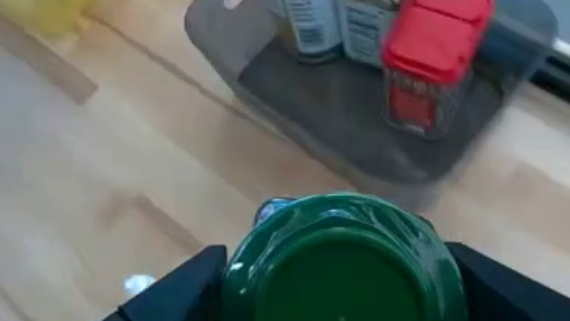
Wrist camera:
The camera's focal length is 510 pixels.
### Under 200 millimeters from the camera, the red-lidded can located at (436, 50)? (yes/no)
no

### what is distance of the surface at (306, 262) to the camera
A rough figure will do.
Close to 88 millimeters.

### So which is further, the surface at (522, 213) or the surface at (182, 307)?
The surface at (522, 213), I'd say.

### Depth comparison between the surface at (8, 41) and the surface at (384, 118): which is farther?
My answer is the surface at (8, 41).

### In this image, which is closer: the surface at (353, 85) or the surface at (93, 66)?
The surface at (353, 85) is closer.

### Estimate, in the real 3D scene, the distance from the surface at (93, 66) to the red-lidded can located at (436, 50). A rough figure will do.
292 millimeters or so.

